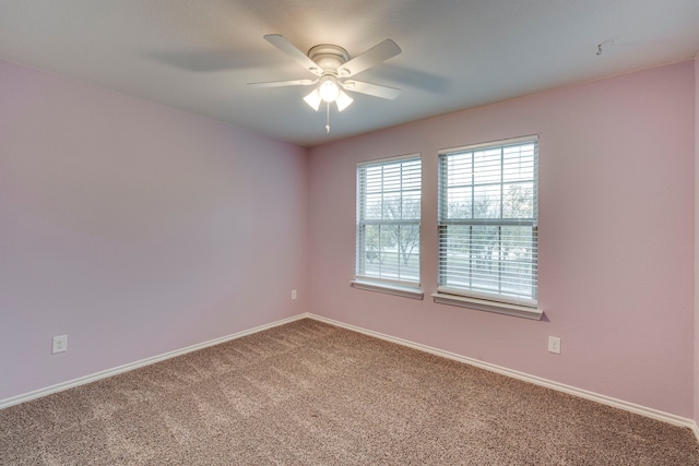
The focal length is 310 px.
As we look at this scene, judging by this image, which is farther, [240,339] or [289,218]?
[289,218]

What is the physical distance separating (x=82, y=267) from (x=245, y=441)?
187 cm

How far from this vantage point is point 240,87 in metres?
2.47

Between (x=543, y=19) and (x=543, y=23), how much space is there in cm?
4

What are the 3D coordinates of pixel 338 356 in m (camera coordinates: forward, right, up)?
(3.05, -0.11, -1.21)

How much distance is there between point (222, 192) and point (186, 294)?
43.7 inches

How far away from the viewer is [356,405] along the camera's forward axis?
2.23 m

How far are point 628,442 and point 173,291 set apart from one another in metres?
3.63

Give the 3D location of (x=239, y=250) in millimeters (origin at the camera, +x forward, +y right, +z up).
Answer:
(3562, -1258, -200)

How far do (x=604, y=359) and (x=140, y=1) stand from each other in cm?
363

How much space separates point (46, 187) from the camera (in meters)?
2.29

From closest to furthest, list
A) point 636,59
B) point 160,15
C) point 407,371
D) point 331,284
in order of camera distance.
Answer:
1. point 160,15
2. point 636,59
3. point 407,371
4. point 331,284

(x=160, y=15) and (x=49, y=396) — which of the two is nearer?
(x=160, y=15)

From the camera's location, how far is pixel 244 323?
11.8 ft

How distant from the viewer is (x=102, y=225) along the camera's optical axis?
2.54m

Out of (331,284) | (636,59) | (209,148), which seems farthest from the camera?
(331,284)

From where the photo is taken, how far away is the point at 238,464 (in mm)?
1670

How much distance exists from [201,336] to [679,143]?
4217mm

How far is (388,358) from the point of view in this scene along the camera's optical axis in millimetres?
3008

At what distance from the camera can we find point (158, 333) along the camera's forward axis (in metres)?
2.90

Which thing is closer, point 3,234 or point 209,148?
point 3,234

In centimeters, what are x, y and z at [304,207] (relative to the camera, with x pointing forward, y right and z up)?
(430, -63, 35)

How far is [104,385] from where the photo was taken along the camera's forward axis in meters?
2.44
